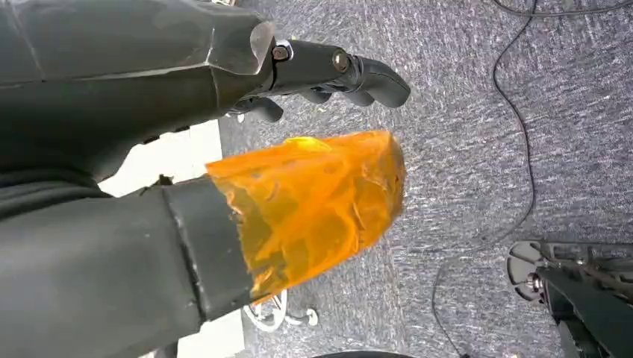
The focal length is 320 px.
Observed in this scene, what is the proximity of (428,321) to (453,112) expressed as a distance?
0.389m

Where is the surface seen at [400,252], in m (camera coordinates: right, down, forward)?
(0.156, 0.143, 0.637)

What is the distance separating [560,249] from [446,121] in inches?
9.96

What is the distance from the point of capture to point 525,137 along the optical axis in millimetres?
458

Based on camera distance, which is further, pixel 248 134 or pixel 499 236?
pixel 248 134

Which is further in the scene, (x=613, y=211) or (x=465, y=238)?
(x=465, y=238)

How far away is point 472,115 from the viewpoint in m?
0.512

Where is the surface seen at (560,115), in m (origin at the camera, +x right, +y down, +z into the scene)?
(0.321, -0.087, 0.425)

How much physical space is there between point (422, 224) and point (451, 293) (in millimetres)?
129

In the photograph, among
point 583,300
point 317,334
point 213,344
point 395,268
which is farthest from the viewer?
point 213,344

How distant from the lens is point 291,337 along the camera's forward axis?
0.931 metres

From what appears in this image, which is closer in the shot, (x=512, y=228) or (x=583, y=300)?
(x=583, y=300)

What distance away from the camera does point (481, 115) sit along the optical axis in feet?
1.648

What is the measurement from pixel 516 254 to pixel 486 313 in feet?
0.397

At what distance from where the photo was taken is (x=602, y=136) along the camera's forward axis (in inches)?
15.56

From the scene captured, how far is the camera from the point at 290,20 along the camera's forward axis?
2.731 feet

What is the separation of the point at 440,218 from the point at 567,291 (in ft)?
0.869

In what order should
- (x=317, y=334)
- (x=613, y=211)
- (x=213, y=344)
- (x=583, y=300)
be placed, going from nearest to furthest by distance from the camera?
(x=583, y=300), (x=613, y=211), (x=317, y=334), (x=213, y=344)

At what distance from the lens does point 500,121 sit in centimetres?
48.2

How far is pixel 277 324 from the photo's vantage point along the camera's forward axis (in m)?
0.940

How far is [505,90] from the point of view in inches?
18.63

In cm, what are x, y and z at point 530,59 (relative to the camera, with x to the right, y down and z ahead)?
(29.4, -17.2, 44.6)

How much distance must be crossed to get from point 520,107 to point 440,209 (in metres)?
0.206
